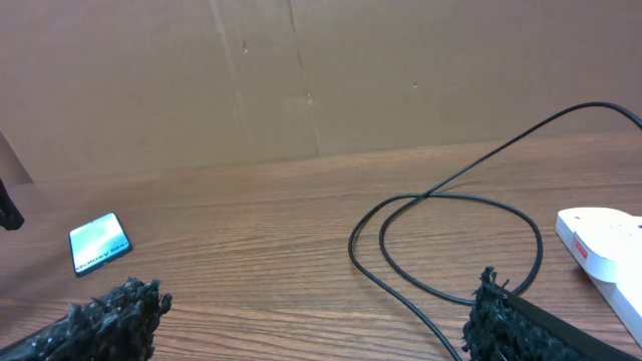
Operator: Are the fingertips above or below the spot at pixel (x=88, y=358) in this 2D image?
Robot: above
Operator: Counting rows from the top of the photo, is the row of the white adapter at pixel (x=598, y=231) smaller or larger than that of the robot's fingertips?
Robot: smaller
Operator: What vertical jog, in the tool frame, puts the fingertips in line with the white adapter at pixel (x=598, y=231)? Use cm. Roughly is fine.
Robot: down by 8
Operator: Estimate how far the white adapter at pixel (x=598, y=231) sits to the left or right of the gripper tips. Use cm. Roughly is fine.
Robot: right by 23
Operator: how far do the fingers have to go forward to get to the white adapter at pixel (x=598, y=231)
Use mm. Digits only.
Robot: 157
